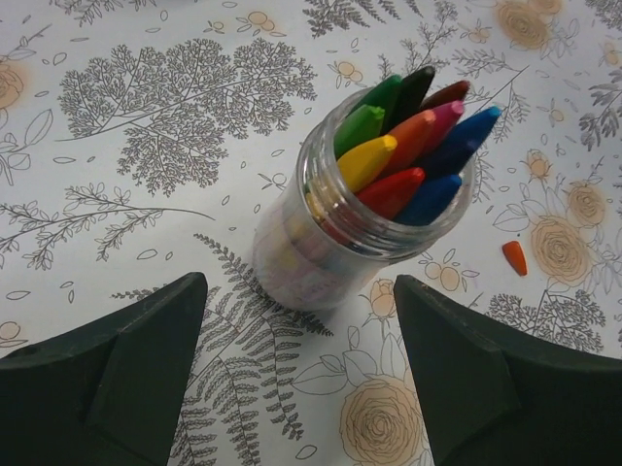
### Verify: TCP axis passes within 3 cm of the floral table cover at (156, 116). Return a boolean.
False

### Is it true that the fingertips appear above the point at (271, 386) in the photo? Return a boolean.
True.

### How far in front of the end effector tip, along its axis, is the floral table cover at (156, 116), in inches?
About 3.4 in.

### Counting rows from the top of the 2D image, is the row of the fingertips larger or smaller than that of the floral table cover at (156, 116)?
Larger.

